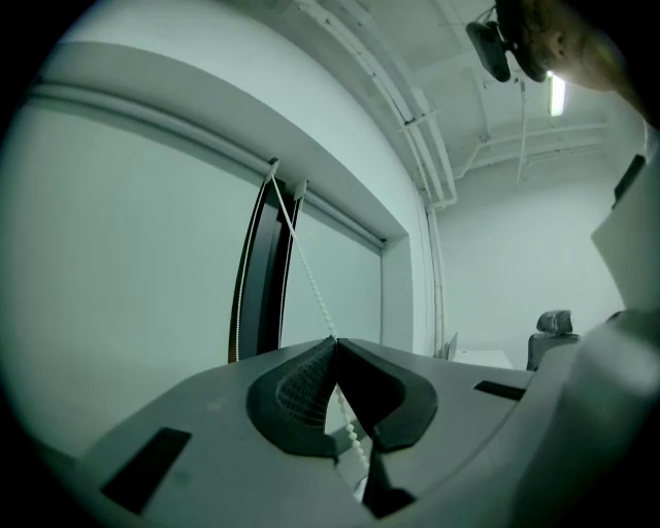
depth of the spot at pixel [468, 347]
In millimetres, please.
The depth is 1323 millimetres.
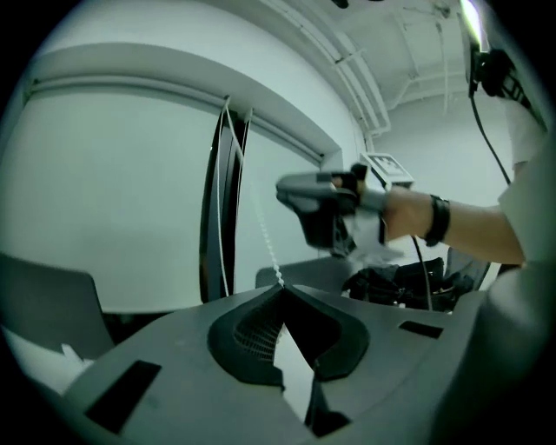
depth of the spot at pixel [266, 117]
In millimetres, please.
The depth is 655 millimetres.
